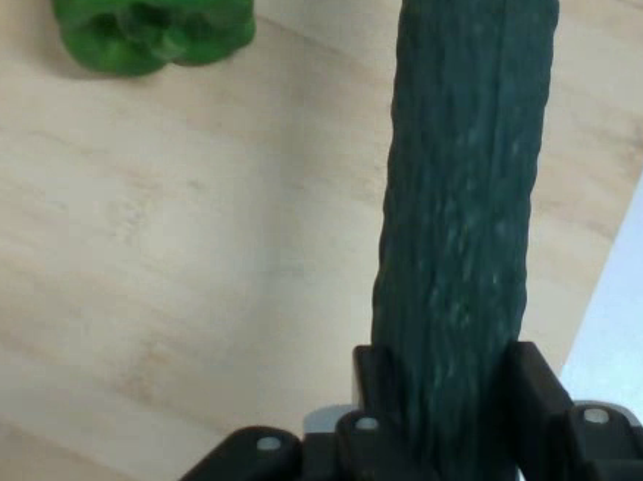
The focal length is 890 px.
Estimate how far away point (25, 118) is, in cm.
31.8
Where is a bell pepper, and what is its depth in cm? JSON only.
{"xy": [150, 5], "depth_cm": 26.8}
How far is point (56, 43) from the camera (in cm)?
32.3
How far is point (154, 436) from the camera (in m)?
0.306
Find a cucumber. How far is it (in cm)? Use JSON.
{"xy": [464, 208], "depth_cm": 18.9}
